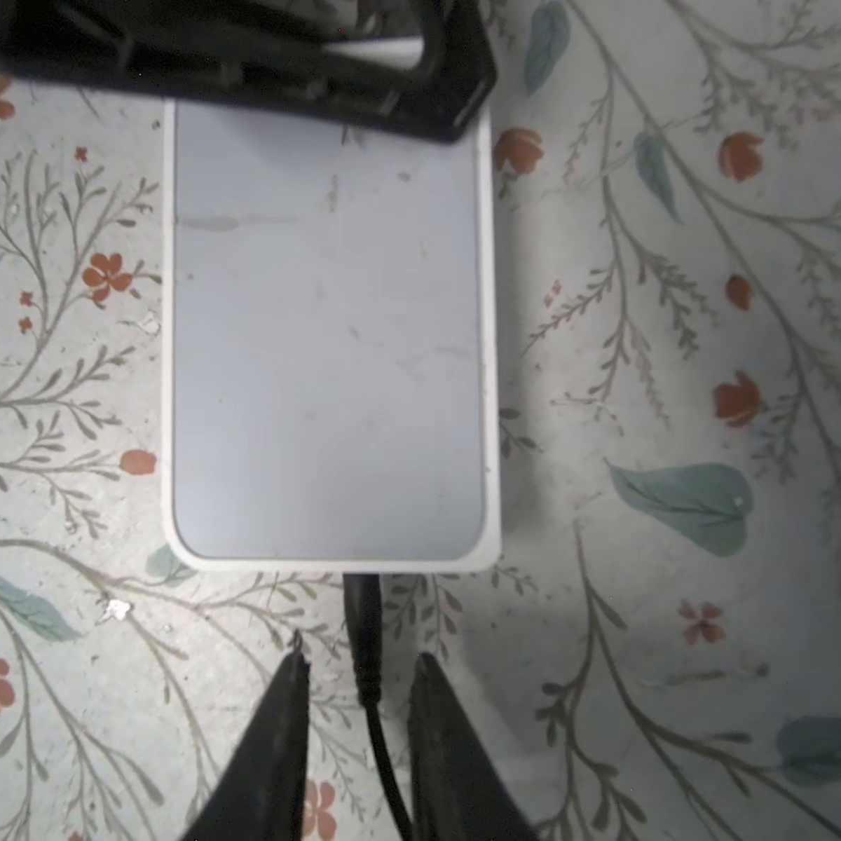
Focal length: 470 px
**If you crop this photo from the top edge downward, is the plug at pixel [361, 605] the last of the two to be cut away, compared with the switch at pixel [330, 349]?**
yes

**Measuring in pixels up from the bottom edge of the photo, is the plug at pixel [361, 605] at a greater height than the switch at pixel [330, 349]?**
no

